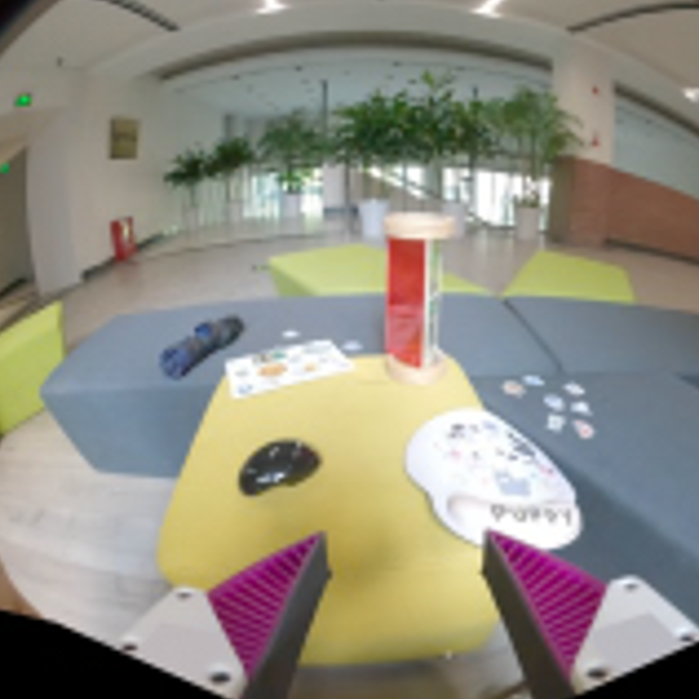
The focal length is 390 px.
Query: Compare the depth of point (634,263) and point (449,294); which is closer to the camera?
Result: Point (449,294).
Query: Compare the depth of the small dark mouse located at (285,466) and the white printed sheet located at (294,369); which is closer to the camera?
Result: The small dark mouse.
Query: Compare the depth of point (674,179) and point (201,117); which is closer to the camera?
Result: Point (674,179).
